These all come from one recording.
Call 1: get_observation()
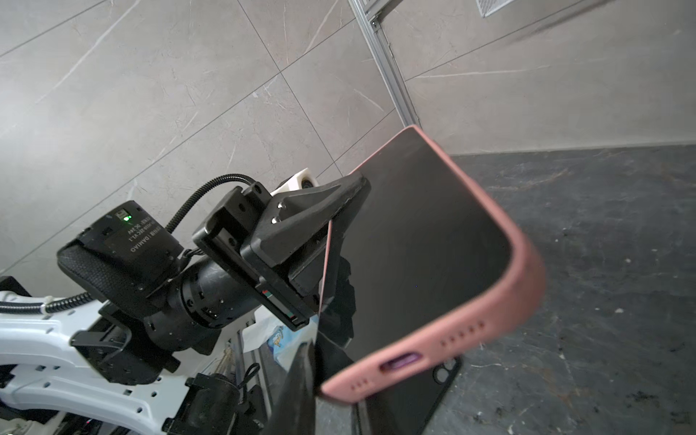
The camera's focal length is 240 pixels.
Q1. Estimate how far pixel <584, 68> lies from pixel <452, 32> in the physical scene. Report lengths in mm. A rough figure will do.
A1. 251 mm

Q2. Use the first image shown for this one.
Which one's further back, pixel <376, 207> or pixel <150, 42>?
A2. pixel <150, 42>

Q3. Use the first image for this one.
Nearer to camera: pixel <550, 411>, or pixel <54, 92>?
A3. pixel <550, 411>

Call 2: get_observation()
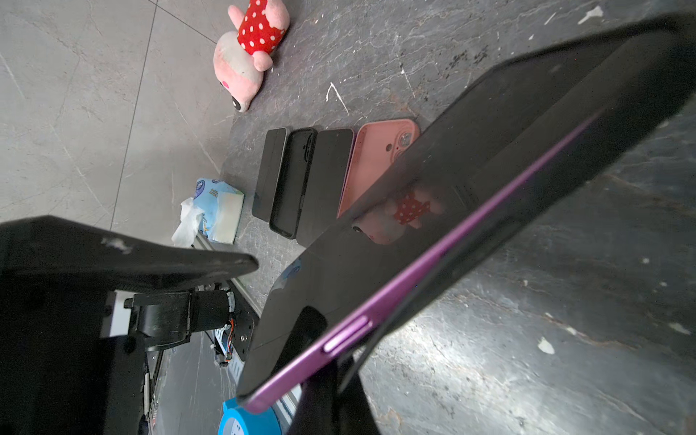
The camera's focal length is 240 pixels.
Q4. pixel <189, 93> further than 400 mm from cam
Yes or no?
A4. yes

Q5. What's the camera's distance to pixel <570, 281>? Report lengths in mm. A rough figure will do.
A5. 148 mm

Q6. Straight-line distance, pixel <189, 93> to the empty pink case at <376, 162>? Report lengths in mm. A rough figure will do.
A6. 567 mm

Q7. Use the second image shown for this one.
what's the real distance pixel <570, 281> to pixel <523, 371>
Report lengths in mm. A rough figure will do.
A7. 62 mm

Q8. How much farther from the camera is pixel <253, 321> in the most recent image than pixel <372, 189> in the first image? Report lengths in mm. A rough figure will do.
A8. 234 mm

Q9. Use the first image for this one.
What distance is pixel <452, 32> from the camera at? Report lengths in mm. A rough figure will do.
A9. 534 mm

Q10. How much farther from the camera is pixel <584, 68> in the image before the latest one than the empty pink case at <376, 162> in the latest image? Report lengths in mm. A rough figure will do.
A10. 146 mm

